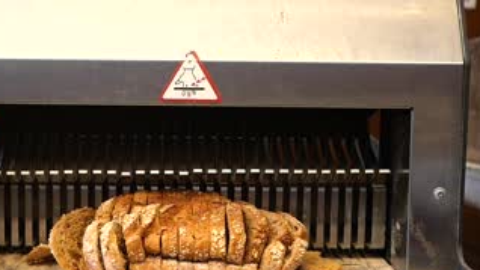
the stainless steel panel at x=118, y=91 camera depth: 1.6m
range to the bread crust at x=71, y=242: 1.6m
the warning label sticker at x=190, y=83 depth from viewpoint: 1.6m
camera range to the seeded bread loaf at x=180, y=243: 1.5m
